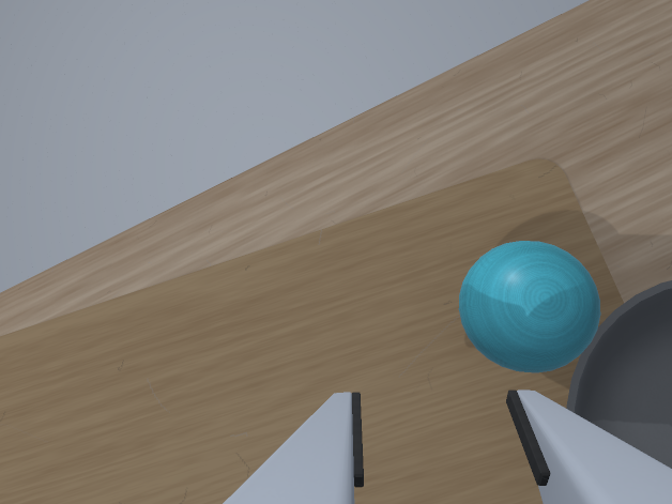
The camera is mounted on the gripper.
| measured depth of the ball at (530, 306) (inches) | 6.8 |
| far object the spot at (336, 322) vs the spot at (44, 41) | spot at (44, 41) |
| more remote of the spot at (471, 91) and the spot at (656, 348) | spot at (471, 91) |
